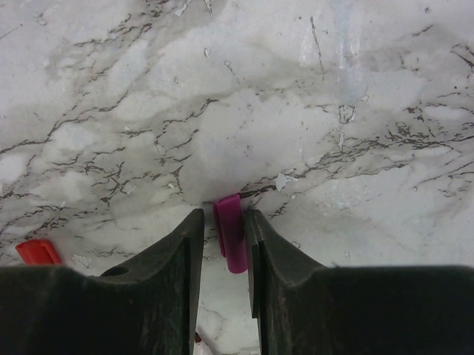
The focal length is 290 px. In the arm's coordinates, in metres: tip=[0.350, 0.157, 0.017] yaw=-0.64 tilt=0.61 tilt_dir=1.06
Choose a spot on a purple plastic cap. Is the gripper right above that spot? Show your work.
Purple plastic cap: at (227, 214)
Where the gripper would land: (225, 214)
Offset right in the picture ≈ 0.002 m
Offset up in the picture ≈ 0.002 m
Picture right, in the arm's axes = (cos(yaw), sin(yaw)) = (cos(-0.64), sin(-0.64)) = (0.802, -0.597)
Picture up, in the arm's axes = (-sin(yaw), cos(yaw)) = (0.597, 0.802)
Move = offset right * picture right + offset up * picture up = 0.002 * (0.802, -0.597) + 0.002 * (0.597, 0.802) = (0.003, 0.000) m
Target = tip + move = (0.350, 0.157) + (0.003, 0.000) = (0.353, 0.157) m
Distance to move = sqrt(0.003^2 + 0.000^2) = 0.003 m
Lined up (within 0.02 m)? 0.003 < 0.02, so yes
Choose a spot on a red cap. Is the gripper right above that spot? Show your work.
Red cap: at (37, 251)
Where the gripper would land: (225, 214)
Offset right in the picture ≈ -0.102 m
Offset up in the picture ≈ -0.021 m
Picture right, in the arm's axes = (cos(yaw), sin(yaw)) = (cos(-0.64), sin(-0.64)) = (0.802, -0.597)
Picture up, in the arm's axes = (-sin(yaw), cos(yaw)) = (0.597, 0.802)
Move = offset right * picture right + offset up * picture up = -0.102 * (0.802, -0.597) + (-0.021) * (0.597, 0.802) = (-0.094, 0.044) m
Target = tip + move = (0.350, 0.157) + (-0.094, 0.044) = (0.256, 0.201) m
Distance to move = sqrt((-0.094)^2 + 0.044^2) = 0.104 m
Lined up (within 0.02 m)? 0.104 >= 0.02, so no
